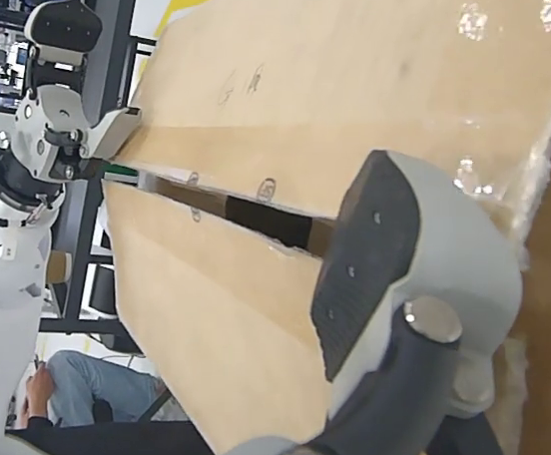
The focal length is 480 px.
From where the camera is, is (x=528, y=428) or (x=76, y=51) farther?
(x=76, y=51)

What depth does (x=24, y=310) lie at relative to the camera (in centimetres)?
44.8

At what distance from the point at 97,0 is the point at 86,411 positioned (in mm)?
1318

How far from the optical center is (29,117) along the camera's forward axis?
1.110 feet

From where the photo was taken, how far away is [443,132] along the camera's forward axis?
133 millimetres

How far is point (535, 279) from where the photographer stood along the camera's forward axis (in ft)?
0.398

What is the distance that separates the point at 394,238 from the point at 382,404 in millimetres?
30

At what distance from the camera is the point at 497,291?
3.64 inches

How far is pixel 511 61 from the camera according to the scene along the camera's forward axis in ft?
0.401

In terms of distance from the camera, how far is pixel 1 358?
44.5 cm

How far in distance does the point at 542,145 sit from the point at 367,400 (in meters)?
0.073

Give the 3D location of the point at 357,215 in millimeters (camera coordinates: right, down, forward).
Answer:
(16, -1, 107)

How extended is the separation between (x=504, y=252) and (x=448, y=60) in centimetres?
6.3

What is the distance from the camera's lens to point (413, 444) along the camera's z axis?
0.077 m

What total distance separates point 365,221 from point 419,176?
0.013 m

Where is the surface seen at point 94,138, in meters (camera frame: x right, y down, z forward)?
(-0.135, -0.057, 0.341)

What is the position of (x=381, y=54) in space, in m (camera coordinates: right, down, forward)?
(0.033, -0.051, 0.156)

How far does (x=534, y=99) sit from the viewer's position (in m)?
0.117

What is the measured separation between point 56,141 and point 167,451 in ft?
3.190
